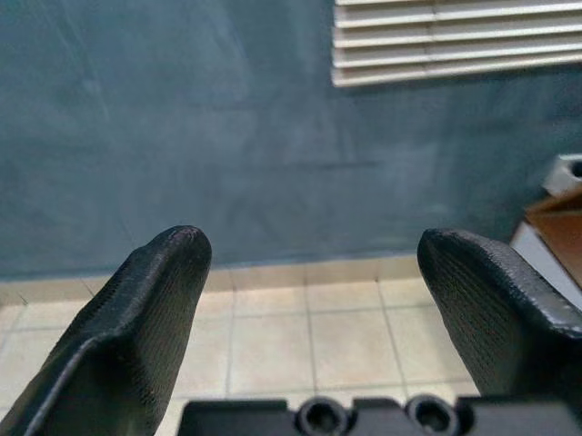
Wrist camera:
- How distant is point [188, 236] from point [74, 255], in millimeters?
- 948 millimeters
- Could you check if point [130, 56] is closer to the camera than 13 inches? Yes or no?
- No
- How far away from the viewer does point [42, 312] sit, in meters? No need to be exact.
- 0.94 meters
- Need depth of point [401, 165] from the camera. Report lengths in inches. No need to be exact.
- 29 inches
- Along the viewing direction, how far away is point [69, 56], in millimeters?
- 565 millimeters
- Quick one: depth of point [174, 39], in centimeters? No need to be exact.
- 55 centimeters
